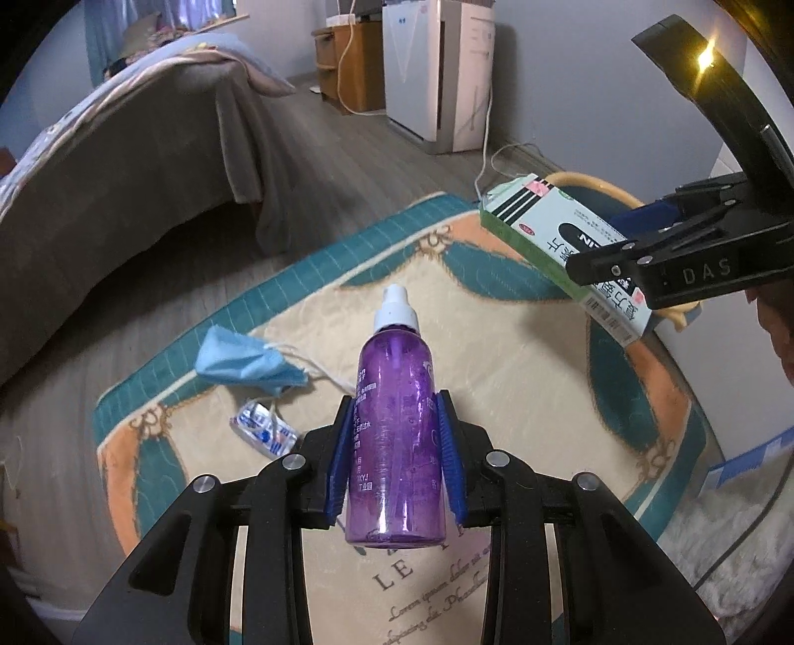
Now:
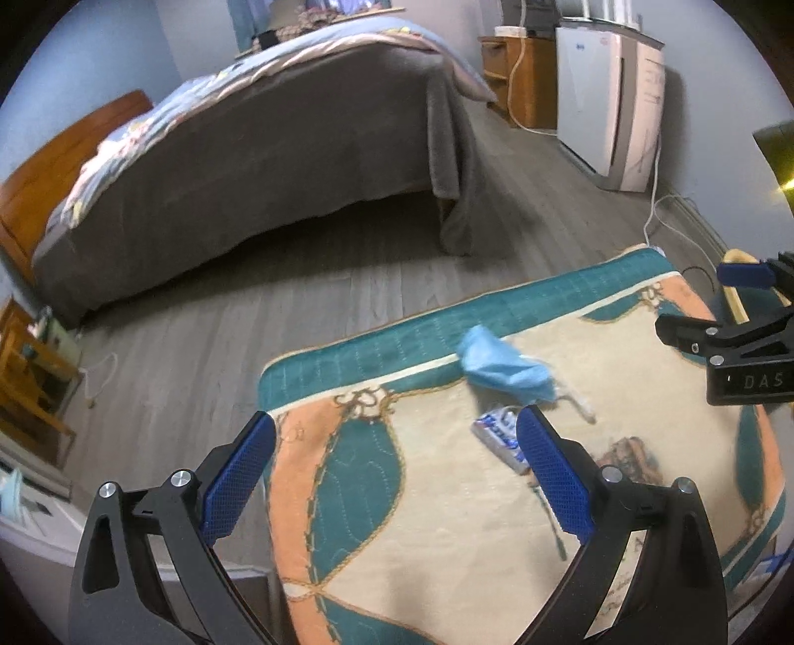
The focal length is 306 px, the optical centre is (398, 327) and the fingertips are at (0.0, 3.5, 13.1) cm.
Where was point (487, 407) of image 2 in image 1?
[241, 405]
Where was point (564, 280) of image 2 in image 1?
[322, 253]
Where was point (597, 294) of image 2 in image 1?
[358, 258]
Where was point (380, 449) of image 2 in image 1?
[169, 462]
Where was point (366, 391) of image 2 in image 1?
[149, 411]
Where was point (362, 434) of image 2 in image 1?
[154, 452]
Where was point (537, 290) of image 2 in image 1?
[292, 272]
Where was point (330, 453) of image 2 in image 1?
[137, 474]
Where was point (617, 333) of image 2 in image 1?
[386, 293]
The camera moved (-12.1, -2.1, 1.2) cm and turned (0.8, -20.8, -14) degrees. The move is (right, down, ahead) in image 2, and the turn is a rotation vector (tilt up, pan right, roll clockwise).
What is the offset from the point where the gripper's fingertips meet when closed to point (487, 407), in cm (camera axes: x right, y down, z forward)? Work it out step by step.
Match in image 1: (241, 405)
Lens distortion: too large to triangulate
Depth ≈ 23.0 cm
Right of the camera ≈ 7.1 cm
Down from the camera ≈ 6.4 cm
From the fingertips = (right, down, depth) - fingertips = (7.1, 6.4, 23.0) - (0.0, 3.5, 13.1) = (7.1, 2.9, 9.9) cm
Is that point where the fingertips would close? no
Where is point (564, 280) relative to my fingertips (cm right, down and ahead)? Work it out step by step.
Match in image 1: (322, 253)
Lens distortion: too large to triangulate
Depth ≈ 27.8 cm
Right of the camera ≈ 17.0 cm
Down from the camera ≈ -4.8 cm
From the fingertips = (right, down, depth) - fingertips = (17.0, -4.8, 27.8) - (0.0, 3.5, 13.1) = (17.0, -8.3, 14.7) cm
Is that point where the fingertips would close? no
